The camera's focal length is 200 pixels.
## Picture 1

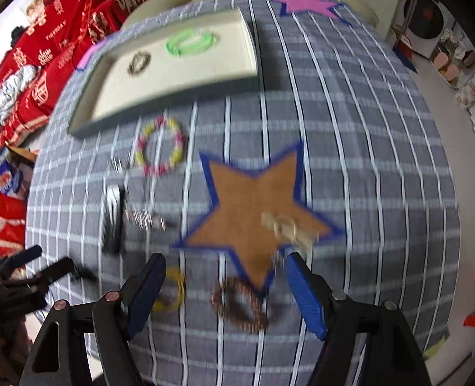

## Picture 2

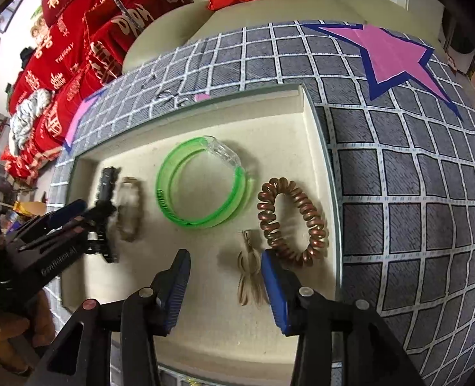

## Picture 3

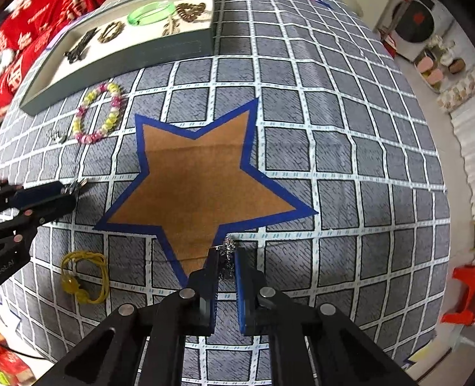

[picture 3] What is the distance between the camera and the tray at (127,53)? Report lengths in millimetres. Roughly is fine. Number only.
135
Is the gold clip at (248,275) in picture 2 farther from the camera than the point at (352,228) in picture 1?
no
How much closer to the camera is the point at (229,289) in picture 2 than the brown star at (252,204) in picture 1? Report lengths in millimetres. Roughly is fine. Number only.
48
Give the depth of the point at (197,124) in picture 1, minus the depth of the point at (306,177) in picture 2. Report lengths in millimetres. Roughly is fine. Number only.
70
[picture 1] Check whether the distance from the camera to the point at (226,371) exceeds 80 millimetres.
yes
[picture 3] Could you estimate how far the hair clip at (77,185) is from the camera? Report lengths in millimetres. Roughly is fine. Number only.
135
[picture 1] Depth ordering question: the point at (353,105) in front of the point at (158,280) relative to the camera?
no
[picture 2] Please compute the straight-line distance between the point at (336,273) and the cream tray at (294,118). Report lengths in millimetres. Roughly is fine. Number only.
125
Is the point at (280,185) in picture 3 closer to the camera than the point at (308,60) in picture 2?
yes
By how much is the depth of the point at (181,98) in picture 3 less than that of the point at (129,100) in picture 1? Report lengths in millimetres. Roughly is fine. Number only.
86
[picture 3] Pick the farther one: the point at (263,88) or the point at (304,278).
point at (263,88)
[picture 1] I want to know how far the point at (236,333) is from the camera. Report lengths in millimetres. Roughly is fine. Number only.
153
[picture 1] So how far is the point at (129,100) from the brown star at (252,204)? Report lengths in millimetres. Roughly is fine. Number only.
236
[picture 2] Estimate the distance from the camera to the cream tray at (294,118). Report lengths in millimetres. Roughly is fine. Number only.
156
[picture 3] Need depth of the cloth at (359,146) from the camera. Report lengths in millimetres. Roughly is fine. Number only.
144
